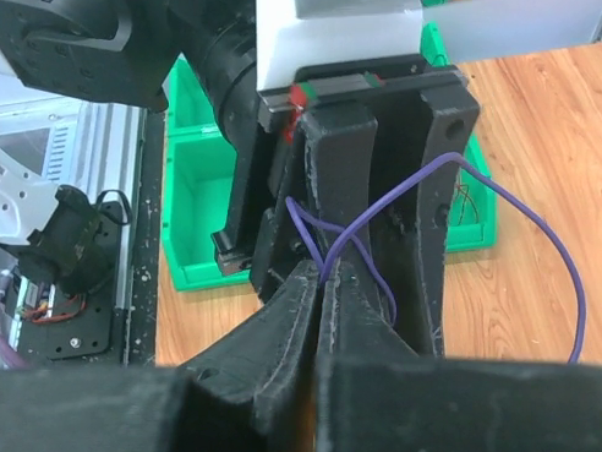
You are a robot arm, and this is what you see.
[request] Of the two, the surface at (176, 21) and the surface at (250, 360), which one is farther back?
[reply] The surface at (176, 21).
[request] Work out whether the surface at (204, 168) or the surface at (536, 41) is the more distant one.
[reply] The surface at (536, 41).
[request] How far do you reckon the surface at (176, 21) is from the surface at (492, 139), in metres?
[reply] 0.554 m.
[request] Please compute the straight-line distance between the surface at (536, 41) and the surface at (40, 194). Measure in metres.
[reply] 0.725 m.
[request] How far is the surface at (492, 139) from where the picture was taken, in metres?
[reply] 0.684 m.
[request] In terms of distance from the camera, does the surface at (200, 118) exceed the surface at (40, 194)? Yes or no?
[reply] Yes.
